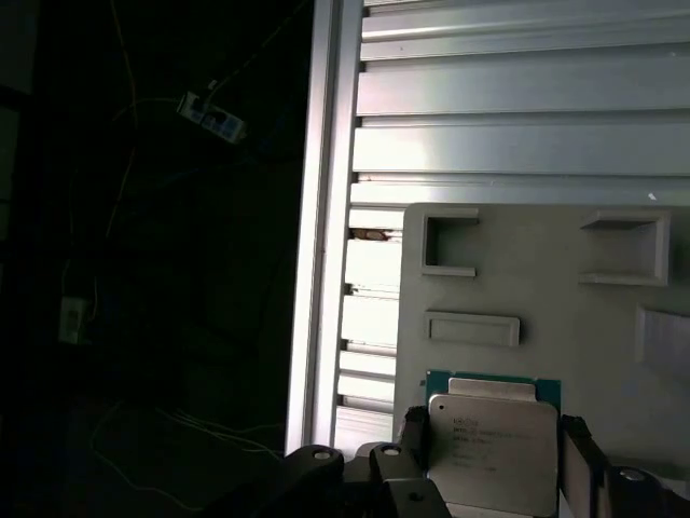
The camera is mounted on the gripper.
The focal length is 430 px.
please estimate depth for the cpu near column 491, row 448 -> Approximately 14.6cm
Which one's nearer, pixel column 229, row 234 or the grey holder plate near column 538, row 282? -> The grey holder plate near column 538, row 282
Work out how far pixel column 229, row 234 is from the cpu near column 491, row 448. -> Approximately 116.8cm
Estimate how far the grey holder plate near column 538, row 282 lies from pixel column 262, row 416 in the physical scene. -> Approximately 109.1cm
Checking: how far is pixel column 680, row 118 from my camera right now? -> Approximately 24.9cm
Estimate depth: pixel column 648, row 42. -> Approximately 25.4cm
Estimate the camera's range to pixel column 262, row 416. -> Approximately 121.0cm
